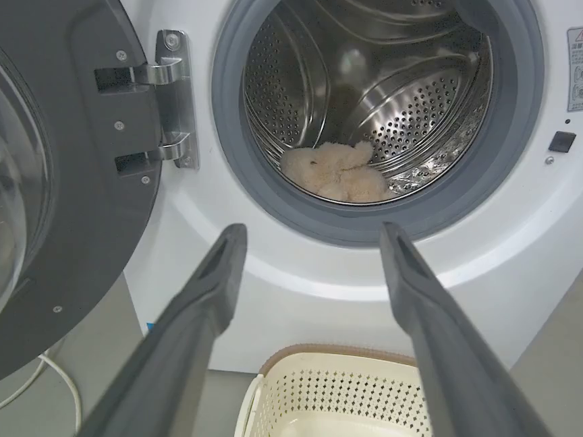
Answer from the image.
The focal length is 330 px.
[INFO] distant one of the bear at (x=337, y=172), the spot at pixel (x=577, y=352): spot at pixel (x=577, y=352)
[INFO] depth at the spot at pixel (x=264, y=271) (centimetres): 45.7
[INFO] sensor-to-spot at pixel (x=362, y=98) distance (centimetres): 68.5
[INFO] dist the spot at pixel (x=342, y=297) to the bear at (x=337, y=172) (centimetres): 20.9
[INFO] deeper of the spot at pixel (x=494, y=244) and the spot at pixel (x=64, y=254): spot at pixel (x=494, y=244)
